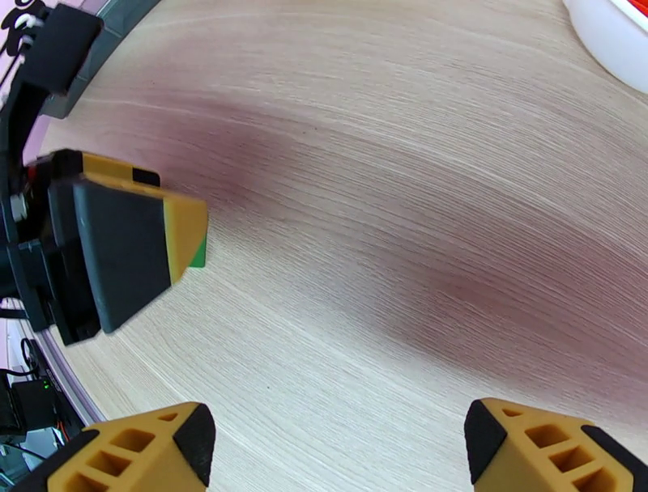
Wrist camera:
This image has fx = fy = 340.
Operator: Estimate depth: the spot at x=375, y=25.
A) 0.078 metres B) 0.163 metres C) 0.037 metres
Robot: B
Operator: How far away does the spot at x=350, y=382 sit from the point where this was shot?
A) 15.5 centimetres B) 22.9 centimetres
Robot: A
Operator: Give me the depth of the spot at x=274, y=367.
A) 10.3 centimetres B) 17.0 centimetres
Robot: B
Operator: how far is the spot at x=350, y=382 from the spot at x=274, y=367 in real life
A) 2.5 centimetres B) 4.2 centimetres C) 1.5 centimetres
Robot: B
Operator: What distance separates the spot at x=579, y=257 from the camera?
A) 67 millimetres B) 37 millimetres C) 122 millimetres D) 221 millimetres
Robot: C
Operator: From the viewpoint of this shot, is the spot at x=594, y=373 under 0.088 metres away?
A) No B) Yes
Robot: A
